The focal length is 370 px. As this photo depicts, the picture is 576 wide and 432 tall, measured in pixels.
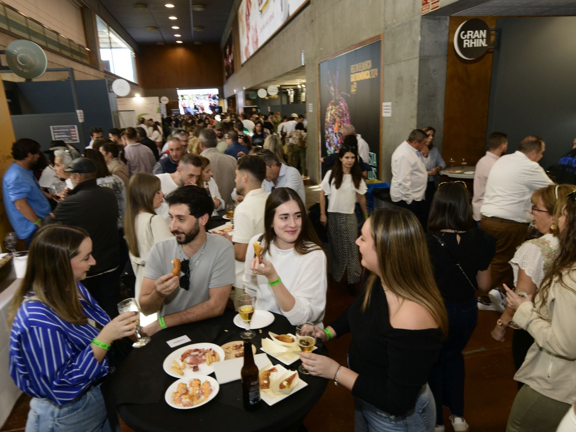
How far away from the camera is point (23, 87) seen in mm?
7831

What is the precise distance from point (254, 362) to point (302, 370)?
0.74ft

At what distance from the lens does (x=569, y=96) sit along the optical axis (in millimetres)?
5934

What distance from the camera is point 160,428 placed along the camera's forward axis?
4.64 feet

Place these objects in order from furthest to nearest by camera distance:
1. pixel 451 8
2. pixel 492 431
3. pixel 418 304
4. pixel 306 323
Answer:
pixel 451 8 > pixel 492 431 > pixel 306 323 > pixel 418 304

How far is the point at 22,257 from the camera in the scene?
3292 mm

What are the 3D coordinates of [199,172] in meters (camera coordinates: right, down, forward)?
(-0.96, -0.47, 4.02)

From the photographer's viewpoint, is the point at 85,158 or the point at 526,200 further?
the point at 526,200

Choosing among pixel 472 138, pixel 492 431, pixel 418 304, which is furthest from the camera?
pixel 472 138

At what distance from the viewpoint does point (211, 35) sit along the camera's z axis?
86.5 feet

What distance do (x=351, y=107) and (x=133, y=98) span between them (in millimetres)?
13123

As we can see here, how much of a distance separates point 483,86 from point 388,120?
1385 millimetres

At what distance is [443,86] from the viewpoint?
530 cm

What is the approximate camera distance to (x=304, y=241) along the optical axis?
2.29 metres

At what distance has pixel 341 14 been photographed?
7.39 m

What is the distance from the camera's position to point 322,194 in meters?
4.64

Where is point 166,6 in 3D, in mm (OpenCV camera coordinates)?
(-5771, -9917, 17556)

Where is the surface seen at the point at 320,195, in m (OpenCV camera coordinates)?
(0.40, -0.26, 4.62)

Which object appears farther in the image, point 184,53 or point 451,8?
point 184,53

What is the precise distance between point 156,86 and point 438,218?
29428 mm

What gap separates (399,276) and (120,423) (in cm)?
257

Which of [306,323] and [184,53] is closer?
[306,323]

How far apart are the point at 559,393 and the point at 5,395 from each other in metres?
3.50
